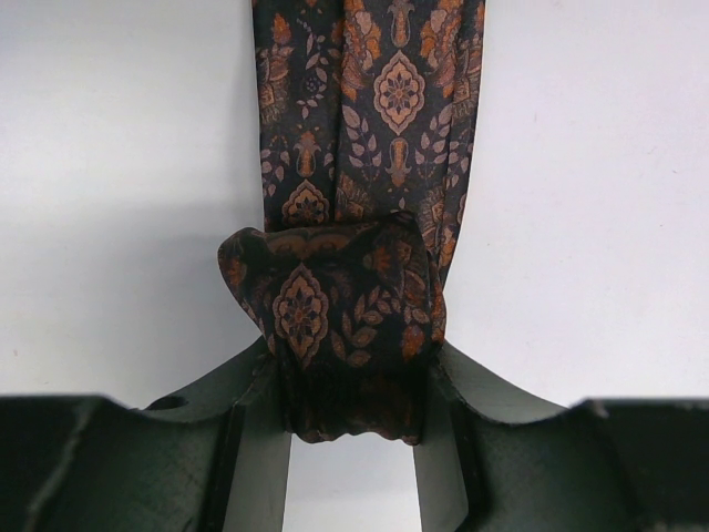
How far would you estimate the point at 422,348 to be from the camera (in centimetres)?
10.5

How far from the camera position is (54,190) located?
14.3cm

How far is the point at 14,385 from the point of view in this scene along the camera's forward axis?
0.545 feet

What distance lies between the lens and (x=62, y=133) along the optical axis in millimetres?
138

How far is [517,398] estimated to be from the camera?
0.247ft

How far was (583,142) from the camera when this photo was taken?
0.14 meters

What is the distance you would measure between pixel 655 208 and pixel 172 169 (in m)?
0.17

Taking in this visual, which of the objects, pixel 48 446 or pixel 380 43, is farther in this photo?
pixel 380 43

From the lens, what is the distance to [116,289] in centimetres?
15.5

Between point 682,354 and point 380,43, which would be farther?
point 682,354

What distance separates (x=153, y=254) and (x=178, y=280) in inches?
0.50

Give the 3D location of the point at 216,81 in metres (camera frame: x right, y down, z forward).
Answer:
(-0.044, -0.059, 0.134)

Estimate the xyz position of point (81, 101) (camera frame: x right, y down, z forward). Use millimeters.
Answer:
(-87, -53, 135)

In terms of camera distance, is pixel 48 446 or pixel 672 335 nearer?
pixel 48 446

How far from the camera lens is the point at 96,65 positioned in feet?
0.43

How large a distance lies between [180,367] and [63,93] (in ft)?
0.33

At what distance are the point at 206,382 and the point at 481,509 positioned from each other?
55 millimetres

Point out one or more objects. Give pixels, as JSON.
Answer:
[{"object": "brown tie", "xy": [377, 111]}]
